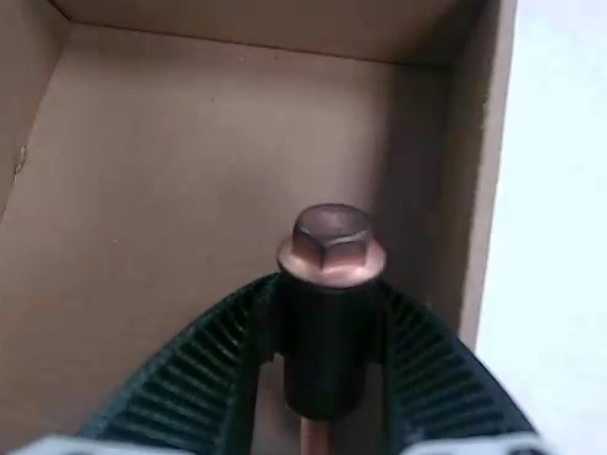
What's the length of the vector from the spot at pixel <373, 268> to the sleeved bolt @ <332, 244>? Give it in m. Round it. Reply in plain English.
Somewhere around 0.01 m.
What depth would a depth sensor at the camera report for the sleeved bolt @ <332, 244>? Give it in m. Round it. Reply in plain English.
About 0.11 m from the camera.
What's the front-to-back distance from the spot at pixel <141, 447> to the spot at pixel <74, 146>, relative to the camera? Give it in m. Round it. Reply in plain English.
by 0.11 m
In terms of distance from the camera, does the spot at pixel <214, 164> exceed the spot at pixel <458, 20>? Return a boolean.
true
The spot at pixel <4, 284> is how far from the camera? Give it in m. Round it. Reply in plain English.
It's 0.19 m away.
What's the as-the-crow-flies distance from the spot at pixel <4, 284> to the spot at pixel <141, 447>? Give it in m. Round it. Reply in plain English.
Close to 0.13 m.
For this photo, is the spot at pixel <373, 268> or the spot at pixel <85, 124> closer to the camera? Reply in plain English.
The spot at pixel <373, 268> sits closer.
